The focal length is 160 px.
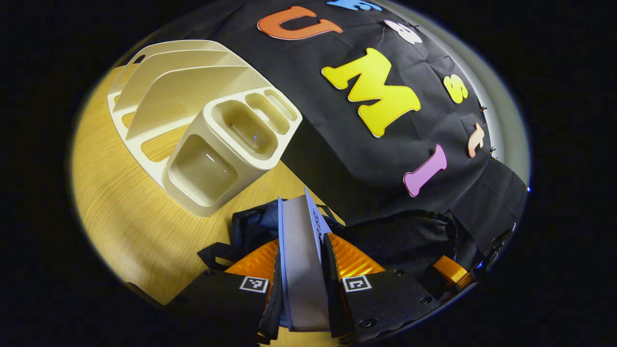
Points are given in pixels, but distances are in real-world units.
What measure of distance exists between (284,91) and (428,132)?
0.610 m

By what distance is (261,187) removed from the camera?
0.355 meters

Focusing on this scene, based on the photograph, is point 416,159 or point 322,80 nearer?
point 322,80

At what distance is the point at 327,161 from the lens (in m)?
0.549

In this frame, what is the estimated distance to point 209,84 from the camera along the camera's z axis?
192 millimetres

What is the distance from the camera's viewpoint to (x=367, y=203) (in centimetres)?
63.6

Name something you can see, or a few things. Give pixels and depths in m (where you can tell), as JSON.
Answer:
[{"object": "dark schoolbag", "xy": [400, 236]}, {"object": "cream bookshelf", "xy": [193, 115], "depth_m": 0.252}, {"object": "thin book", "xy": [302, 274], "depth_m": 0.085}, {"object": "wooden table", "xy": [125, 212]}]

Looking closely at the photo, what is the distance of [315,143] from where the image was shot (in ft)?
1.697

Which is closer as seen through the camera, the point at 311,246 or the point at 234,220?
the point at 311,246

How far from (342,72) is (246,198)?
533mm

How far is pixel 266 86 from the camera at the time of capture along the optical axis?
25.8cm

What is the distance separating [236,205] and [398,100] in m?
0.644

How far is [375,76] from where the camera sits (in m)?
0.405

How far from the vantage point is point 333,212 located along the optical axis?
68.8 cm

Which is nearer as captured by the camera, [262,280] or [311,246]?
[262,280]

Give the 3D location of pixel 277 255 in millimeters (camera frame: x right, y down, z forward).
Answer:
(-22, 69, 99)

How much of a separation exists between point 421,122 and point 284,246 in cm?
68.5

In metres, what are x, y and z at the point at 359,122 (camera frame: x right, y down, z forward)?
(0.186, -0.215, 0.488)
